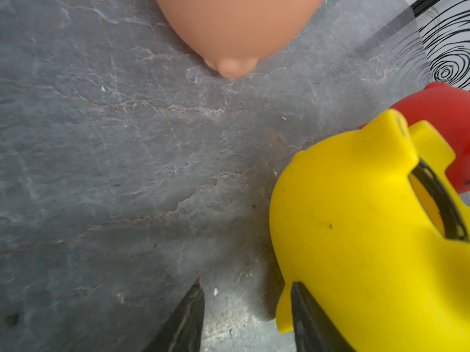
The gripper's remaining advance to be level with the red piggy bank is 0.135 m.
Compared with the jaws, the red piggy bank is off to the right.
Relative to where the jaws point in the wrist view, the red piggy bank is 0.060 m up.
